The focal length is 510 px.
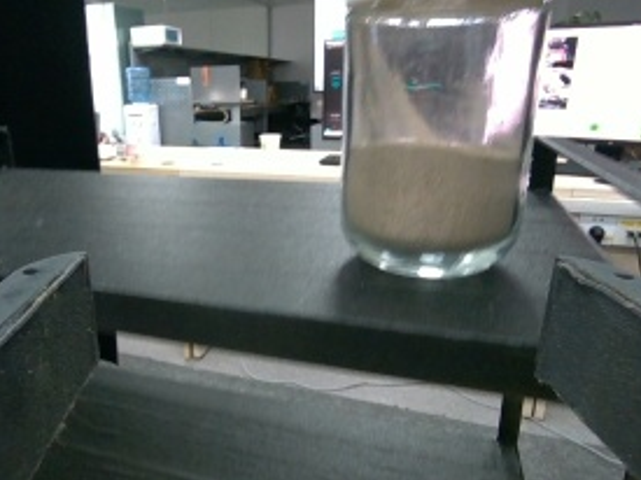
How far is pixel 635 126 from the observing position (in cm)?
186.0

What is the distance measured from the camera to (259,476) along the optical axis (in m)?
0.28

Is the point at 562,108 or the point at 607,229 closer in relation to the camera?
the point at 607,229

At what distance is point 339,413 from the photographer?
0.34 metres

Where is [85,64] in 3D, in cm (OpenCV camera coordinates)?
(-55.8, -41.8, 114.7)

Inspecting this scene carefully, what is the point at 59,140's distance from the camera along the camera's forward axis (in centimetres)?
120.5

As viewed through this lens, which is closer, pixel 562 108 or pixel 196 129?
pixel 562 108

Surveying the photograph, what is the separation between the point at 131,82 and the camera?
4.25 m

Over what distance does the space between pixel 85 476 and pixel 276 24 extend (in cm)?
645.7

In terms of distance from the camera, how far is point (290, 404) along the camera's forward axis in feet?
1.14

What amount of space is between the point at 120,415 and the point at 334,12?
4069 millimetres

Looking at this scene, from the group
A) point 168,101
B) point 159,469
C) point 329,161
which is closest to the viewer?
point 159,469

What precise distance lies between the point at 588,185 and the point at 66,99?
4.348 ft

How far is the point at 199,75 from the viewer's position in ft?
15.53

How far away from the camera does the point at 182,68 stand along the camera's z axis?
481.1cm

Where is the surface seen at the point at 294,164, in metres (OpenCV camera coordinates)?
(-0.085, -0.242, 1.624)

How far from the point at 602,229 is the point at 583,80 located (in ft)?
2.63

